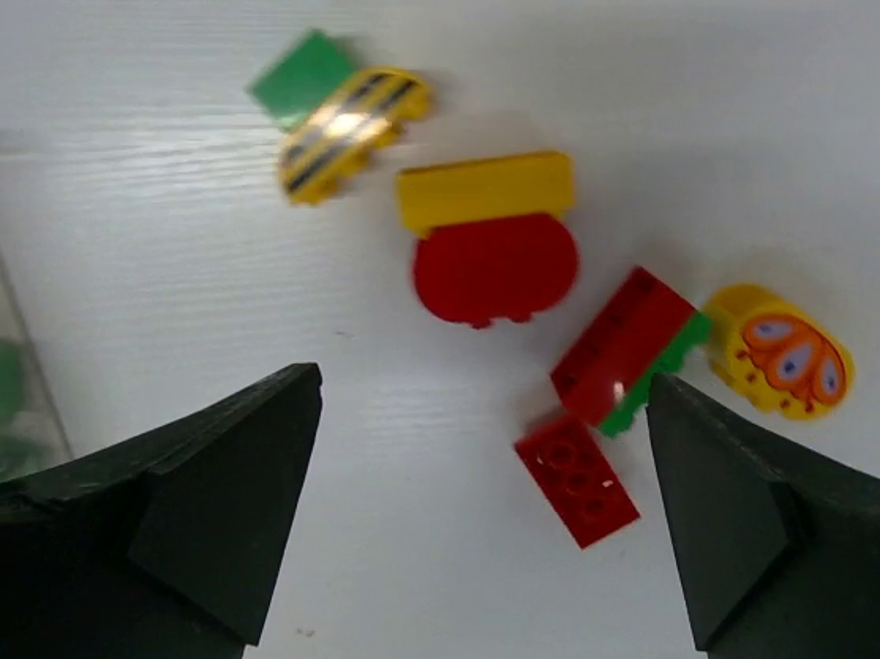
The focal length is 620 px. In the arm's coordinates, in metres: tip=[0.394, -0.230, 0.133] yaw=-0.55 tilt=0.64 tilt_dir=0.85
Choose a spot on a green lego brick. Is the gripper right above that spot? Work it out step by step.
Green lego brick: at (313, 68)
Spot straight below the gripper: (461, 301)
Gap right in the image ≈ -0.048 m
Gap up in the image ≈ 0.081 m
Image right, in the arm's axes = (cos(yaw), sin(yaw)) = (cos(-0.55), sin(-0.55)) = (0.853, -0.523)
Image up, in the arm's axes = (-sin(yaw), cos(yaw)) = (0.523, 0.853)
Move = gap right × image right + gap up × image up = -0.048 × (0.853, -0.523) + 0.081 × (0.523, 0.853) = (0.001, 0.094) m
Goal = tip + move = (0.394, -0.230) + (0.001, 0.094) = (0.395, -0.136) m
Length of the move = √(0.001² + 0.094²) = 0.094 m
Lined up (within 0.02 m)? 0.094 ≥ 0.02, so no
